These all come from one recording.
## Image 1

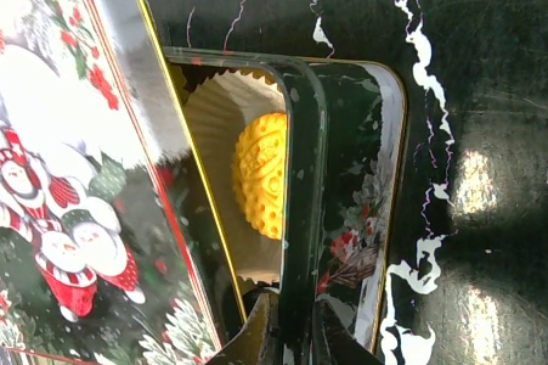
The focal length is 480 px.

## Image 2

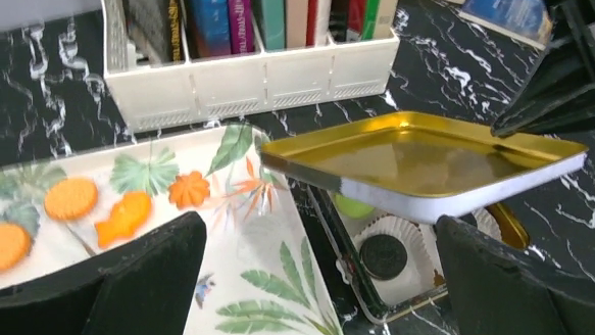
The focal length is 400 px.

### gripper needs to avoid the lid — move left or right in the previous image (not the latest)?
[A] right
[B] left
[A]

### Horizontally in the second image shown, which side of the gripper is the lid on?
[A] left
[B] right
[B]

